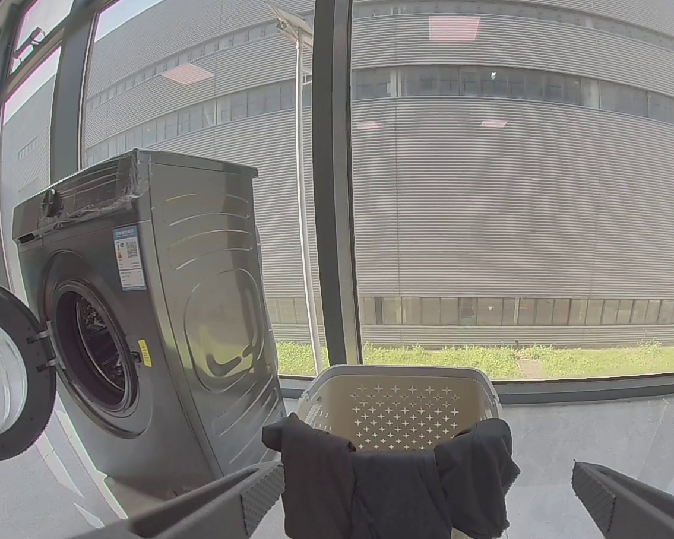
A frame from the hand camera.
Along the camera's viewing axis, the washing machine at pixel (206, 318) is 66.5 centimeters out.
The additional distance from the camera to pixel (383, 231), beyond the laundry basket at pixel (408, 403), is 38.3 centimeters.
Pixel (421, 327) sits 107.9 centimeters from the camera.
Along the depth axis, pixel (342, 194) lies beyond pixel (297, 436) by 53.6 centimeters.
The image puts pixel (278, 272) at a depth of 118.7 centimeters.
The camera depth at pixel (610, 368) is 87.3 centimeters.
